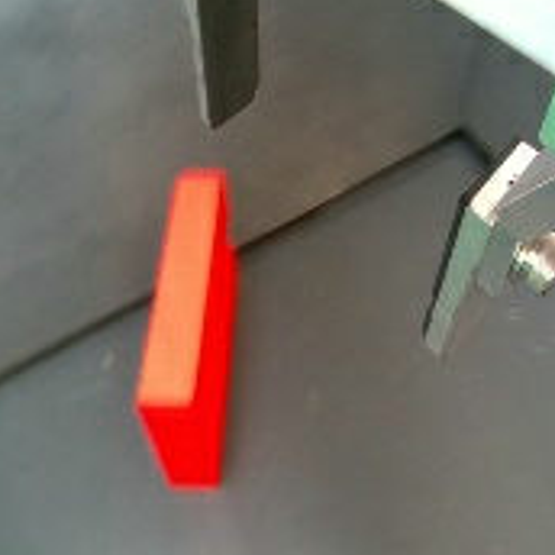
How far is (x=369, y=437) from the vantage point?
0.25 meters

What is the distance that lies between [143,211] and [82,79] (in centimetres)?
6.2

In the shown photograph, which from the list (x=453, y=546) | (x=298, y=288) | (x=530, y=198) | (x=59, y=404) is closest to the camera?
(x=530, y=198)

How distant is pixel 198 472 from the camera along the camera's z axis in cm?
23.5

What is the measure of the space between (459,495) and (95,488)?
177 millimetres

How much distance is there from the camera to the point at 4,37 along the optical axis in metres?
0.27

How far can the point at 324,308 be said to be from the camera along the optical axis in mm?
295

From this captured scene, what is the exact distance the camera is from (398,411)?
0.26 m

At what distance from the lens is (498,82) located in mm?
343

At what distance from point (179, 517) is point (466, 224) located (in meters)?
0.18

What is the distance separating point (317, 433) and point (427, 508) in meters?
0.06

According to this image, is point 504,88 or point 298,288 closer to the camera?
point 298,288

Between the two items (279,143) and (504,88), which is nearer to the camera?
(279,143)

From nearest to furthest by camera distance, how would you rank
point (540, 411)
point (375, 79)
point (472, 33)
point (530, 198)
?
point (530, 198) < point (540, 411) < point (375, 79) < point (472, 33)

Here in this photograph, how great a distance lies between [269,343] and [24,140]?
0.15 m

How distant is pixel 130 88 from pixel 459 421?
0.735ft

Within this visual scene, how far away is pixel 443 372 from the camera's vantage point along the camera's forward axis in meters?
0.27

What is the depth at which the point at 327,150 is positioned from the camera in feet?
1.07

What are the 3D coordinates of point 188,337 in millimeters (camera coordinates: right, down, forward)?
(-37, 19, 212)

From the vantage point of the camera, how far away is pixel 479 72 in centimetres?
35.3

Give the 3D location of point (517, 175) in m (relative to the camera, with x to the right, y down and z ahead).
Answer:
(0.049, -0.016, 0.102)

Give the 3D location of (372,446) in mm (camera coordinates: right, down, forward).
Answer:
(48, 64, 250)
